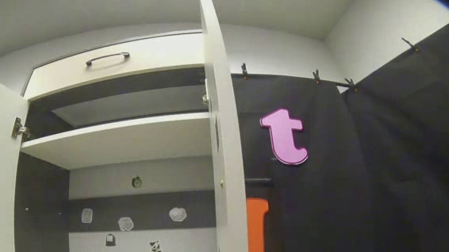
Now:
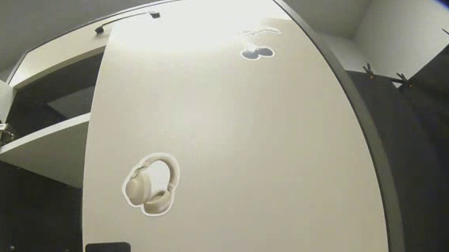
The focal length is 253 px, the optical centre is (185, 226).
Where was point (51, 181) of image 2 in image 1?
[50, 164]
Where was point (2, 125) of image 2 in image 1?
[23, 128]
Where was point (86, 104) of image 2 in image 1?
[81, 113]
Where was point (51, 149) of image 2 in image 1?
[59, 145]
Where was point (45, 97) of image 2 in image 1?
[50, 106]
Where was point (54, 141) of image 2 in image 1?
[62, 140]
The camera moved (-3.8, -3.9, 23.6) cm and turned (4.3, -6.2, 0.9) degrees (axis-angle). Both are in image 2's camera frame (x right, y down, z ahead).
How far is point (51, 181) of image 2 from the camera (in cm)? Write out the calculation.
Same point in image 1: (50, 164)
Lens distortion: too large to triangulate
Depth by eye ~ 49.0 cm
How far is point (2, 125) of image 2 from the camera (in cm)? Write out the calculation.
Same point in image 1: (23, 128)
Lens distortion: too large to triangulate
Depth by eye ~ 31.5 cm
